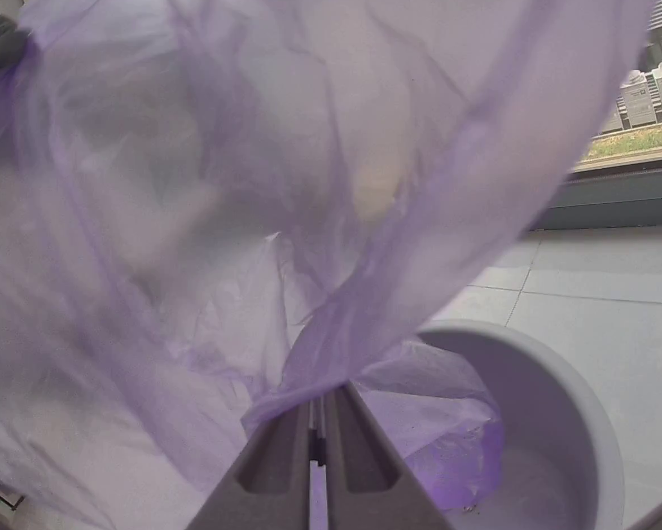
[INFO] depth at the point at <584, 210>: 37.1 centimeters
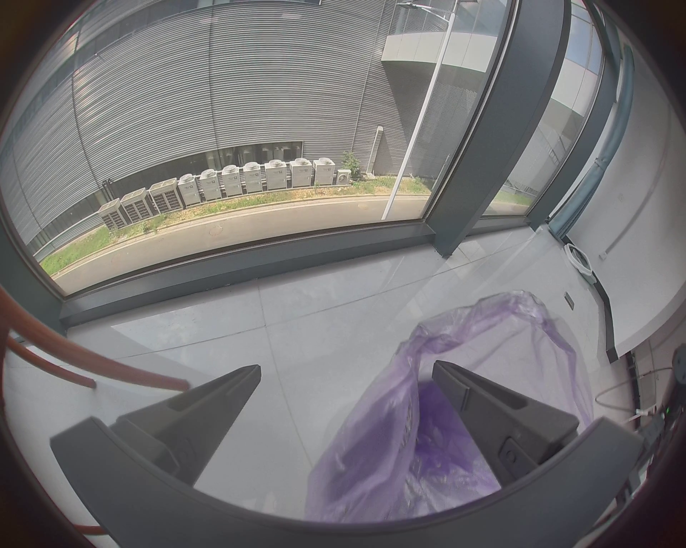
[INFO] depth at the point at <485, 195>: 43.6 centimeters
